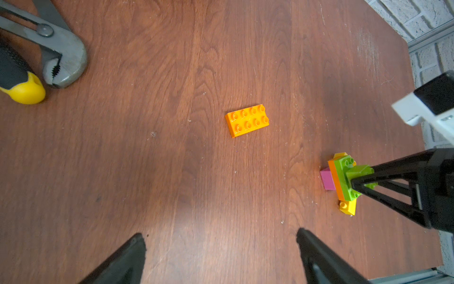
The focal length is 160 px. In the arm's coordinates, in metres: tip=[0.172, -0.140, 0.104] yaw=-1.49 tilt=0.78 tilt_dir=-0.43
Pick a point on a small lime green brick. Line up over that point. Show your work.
Small lime green brick: pixel (360, 173)
Going straight down, the gripper lands at: (185, 208)
Offset right in the image ≈ 0.256 m
Offset up in the image ≈ 0.038 m
Image right, in the arm's axes = (cos(yaw), sin(yaw)) = (cos(-1.49), sin(-1.49)) = (0.081, -0.997)
Image up, in the arm's axes = (-sin(yaw), cos(yaw)) = (0.997, 0.081)
Move = offset right × image right + offset up × image up = 0.256 × (0.081, -0.997) + 0.038 × (0.997, 0.081) = (0.059, -0.252) m
Target = tip + move = (0.172, -0.140) + (0.059, -0.252) = (0.231, -0.392) m
Length of the move = √(0.059² + (-0.252)²) = 0.259 m
Already lined up (within 0.02 m)? 0.259 ≥ 0.02, so no
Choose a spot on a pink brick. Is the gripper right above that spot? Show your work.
Pink brick: pixel (328, 181)
Going straight down, the gripper lands at: (185, 208)
Offset right in the image ≈ 0.248 m
Offset up in the image ≈ 0.027 m
Image right, in the arm's axes = (cos(yaw), sin(yaw)) = (cos(-1.49), sin(-1.49)) = (0.081, -0.997)
Image up, in the arm's axes = (-sin(yaw), cos(yaw)) = (0.997, 0.081)
Move = offset right × image right + offset up × image up = 0.248 × (0.081, -0.997) + 0.027 × (0.997, 0.081) = (0.047, -0.245) m
Target = tip + move = (0.172, -0.140) + (0.047, -0.245) = (0.219, -0.385) m
Length of the move = √(0.047² + (-0.245)²) = 0.249 m
Lined up (within 0.02 m)? 0.249 ≥ 0.02, so no
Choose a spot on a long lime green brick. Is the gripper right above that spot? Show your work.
Long lime green brick: pixel (344, 165)
Going straight down, the gripper lands at: (185, 208)
Offset right in the image ≈ 0.257 m
Offset up in the image ≈ 0.051 m
Image right, in the arm's axes = (cos(yaw), sin(yaw)) = (cos(-1.49), sin(-1.49)) = (0.081, -0.997)
Image up, in the arm's axes = (-sin(yaw), cos(yaw)) = (0.997, 0.081)
Move = offset right × image right + offset up × image up = 0.257 × (0.081, -0.997) + 0.051 × (0.997, 0.081) = (0.072, -0.252) m
Target = tip + move = (0.172, -0.140) + (0.072, -0.252) = (0.244, -0.392) m
Length of the move = √(0.072² + (-0.252)²) = 0.262 m
Lined up (within 0.02 m)? 0.262 ≥ 0.02, so no
